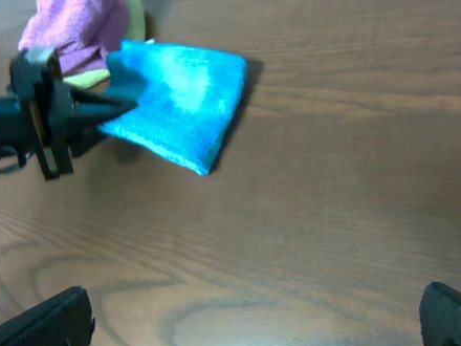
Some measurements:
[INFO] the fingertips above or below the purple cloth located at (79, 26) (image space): below
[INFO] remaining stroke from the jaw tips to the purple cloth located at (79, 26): 0.383m
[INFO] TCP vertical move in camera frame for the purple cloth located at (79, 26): up
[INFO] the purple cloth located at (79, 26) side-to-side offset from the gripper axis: 0.211m to the left
